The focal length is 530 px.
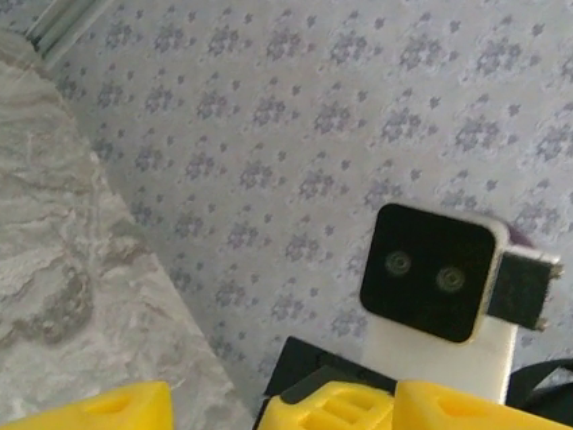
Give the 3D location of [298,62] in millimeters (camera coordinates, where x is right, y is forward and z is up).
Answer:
(15, 664, 191)

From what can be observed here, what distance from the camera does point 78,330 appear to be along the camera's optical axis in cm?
54.4

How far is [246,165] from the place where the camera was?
70.3 centimetres

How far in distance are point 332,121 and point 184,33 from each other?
247 millimetres

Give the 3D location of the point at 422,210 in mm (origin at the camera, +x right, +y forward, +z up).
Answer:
(40, 158, 1)

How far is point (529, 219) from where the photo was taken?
58.9 centimetres

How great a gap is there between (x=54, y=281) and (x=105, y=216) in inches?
5.51

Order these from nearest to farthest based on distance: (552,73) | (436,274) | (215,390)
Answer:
1. (436,274)
2. (552,73)
3. (215,390)

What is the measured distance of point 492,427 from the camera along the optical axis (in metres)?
0.073

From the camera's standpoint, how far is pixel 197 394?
2.078 ft

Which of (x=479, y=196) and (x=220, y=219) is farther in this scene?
(x=220, y=219)

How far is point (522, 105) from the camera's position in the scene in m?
0.581

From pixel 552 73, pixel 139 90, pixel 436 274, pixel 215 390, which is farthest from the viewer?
pixel 139 90

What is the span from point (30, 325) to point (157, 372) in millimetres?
159

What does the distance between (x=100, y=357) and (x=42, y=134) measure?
299mm

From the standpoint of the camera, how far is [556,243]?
58.1 centimetres

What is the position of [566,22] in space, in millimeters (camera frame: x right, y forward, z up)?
(293, 559, 202)

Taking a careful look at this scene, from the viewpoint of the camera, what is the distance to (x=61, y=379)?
1.630 feet

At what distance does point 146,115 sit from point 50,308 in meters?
0.328

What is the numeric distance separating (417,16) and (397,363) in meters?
0.528

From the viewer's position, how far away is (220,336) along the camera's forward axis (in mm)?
743

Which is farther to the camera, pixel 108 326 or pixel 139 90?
pixel 139 90

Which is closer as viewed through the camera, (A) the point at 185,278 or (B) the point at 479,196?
(B) the point at 479,196
